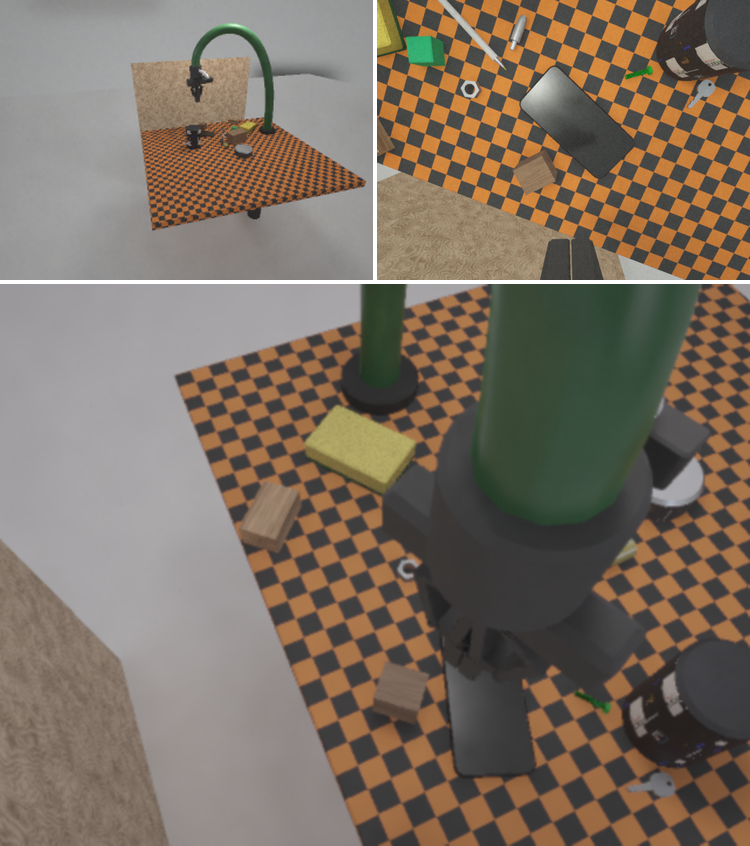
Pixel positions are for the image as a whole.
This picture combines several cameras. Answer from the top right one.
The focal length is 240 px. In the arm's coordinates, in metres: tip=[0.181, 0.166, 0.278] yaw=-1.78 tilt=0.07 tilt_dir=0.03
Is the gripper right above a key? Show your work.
Key: at (702, 91)
Going straight down, the gripper lands at: (570, 166)
Offset right in the image ≈ 0.159 m
Offset up in the image ≈ 0.090 m
Image right, in the arm's axes = (cos(yaw), sin(yaw)) = (cos(-1.78), sin(-1.78)) = (-0.208, -0.978)
Image up, in the arm's axes = (-sin(yaw), cos(yaw)) = (0.978, -0.208)
Move = offset right · image right + offset up · image up = 0.159 · (-0.208, -0.978) + 0.090 · (0.978, -0.208) = (0.055, -0.174) m
Target = tip + move = (0.181, 0.166) + (0.055, -0.174) = (0.236, -0.008) m
Length of the move = √(0.055² + (-0.174)²) = 0.182 m
Lined up (within 0.02 m)? 0.182 ≥ 0.02, so no
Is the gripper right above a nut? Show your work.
Nut: at (466, 87)
Going straight down, the gripper lands at: (570, 166)
Offset right in the image ≈ -0.124 m
Offset up in the image ≈ 0.103 m
Image right, in the arm's axes = (cos(yaw), sin(yaw)) = (cos(-1.78), sin(-1.78)) = (-0.208, -0.978)
Image up, in the arm's axes = (-sin(yaw), cos(yaw)) = (0.978, -0.208)
Move = offset right · image right + offset up · image up = -0.124 · (-0.208, -0.978) + 0.103 · (0.978, -0.208) = (0.127, 0.100) m
Target = tip + move = (0.181, 0.166) + (0.127, 0.100) = (0.308, 0.266) m
Length of the move = √(0.127² + 0.100²) = 0.162 m
Lined up (within 0.02 m)? 0.162 ≥ 0.02, so no
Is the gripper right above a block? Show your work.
Block: at (535, 172)
Going straight down, the gripper lands at: (570, 166)
Offset right in the image ≈ -0.040 m
Offset up in the image ≈ 0.005 m (measured parallel to the ground, though from here the point appears below the landing spot)
Image right, in the arm's axes = (cos(yaw), sin(yaw)) = (cos(-1.78), sin(-1.78)) = (-0.208, -0.978)
Image up, in the arm's axes = (-sin(yaw), cos(yaw)) = (0.978, -0.208)
Move = offset right · image right + offset up · image up = -0.040 · (-0.208, -0.978) + 0.005 · (0.978, -0.208) = (0.013, 0.038) m
Target = tip + move = (0.181, 0.166) + (0.013, 0.038) = (0.194, 0.204) m
Length of the move = √(0.013² + 0.038²) = 0.040 m
Lined up (within 0.02 m)? 0.040 ≥ 0.02, so no
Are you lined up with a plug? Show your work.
Plug: at (517, 31)
Going straight down, the gripper lands at: (570, 166)
Offset right in the image ≈ -0.056 m
Offset up in the image ≈ 0.164 m
Image right, in the arm's axes = (cos(yaw), sin(yaw)) = (cos(-1.78), sin(-1.78)) = (-0.208, -0.978)
Image up, in the arm's axes = (-sin(yaw), cos(yaw)) = (0.978, -0.208)
Move = offset right · image right + offset up · image up = -0.056 · (-0.208, -0.978) + 0.164 · (0.978, -0.208) = (0.172, 0.021) m
Target = tip + move = (0.181, 0.166) + (0.172, 0.021) = (0.353, 0.187) m
Length of the move = √(0.172² + 0.021²) = 0.173 m
Lined up (within 0.02 m)? 0.173 ≥ 0.02, so no
